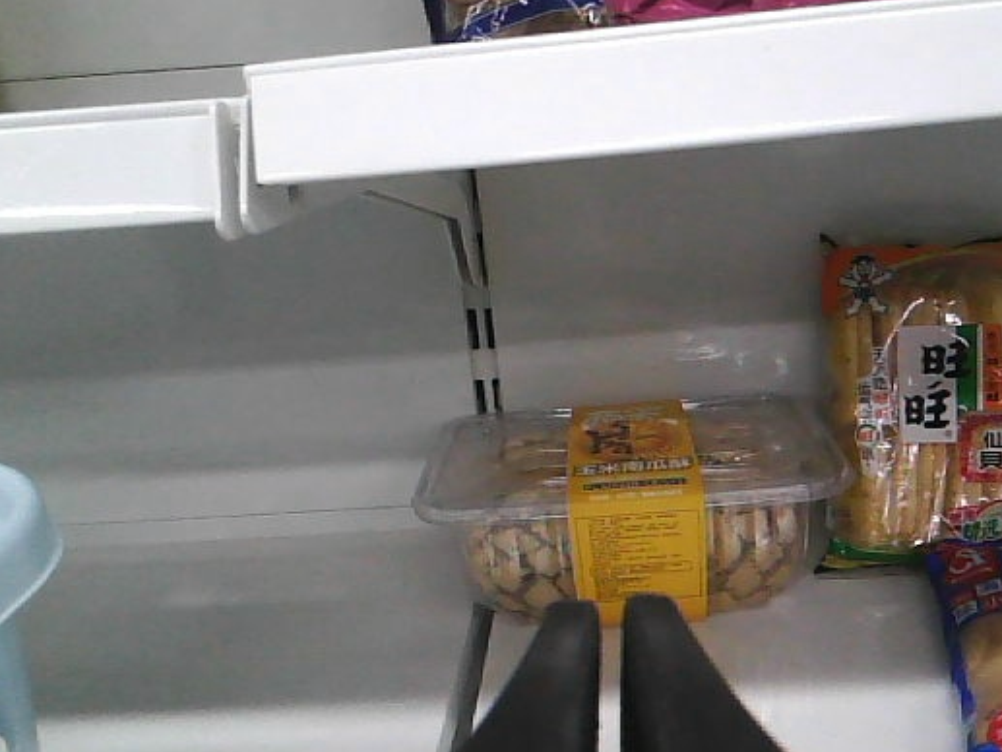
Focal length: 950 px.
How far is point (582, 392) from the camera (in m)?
0.645
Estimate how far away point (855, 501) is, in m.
0.581
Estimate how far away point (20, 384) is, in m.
0.643
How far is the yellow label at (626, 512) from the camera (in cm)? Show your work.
Actual size ≈ 7.1 cm
Opposite edges: (570, 516), (705, 507)
Size in the image = √((705 − 570)² + (516 − 507)²) = 135 px
Depth = focal length × actual size ÷ size in the image = 950 × 7.1 ÷ 135 = 50.0 cm
